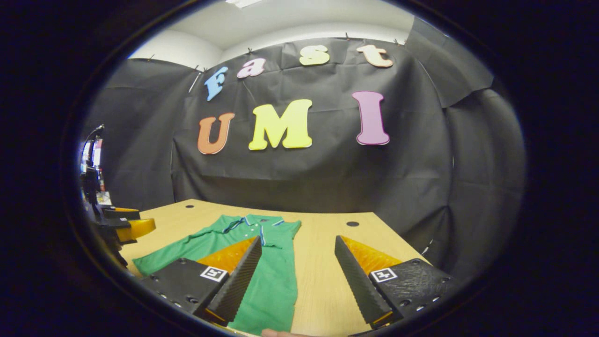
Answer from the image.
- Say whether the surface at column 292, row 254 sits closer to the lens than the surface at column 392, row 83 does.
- yes
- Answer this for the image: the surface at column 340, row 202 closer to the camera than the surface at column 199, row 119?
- yes
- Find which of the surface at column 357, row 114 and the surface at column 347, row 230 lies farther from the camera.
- the surface at column 357, row 114
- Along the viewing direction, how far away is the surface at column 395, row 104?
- 56.4 centimetres
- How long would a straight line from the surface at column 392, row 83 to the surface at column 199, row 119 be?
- 128.9 centimetres
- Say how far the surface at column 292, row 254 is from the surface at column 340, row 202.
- 41.6 centimetres
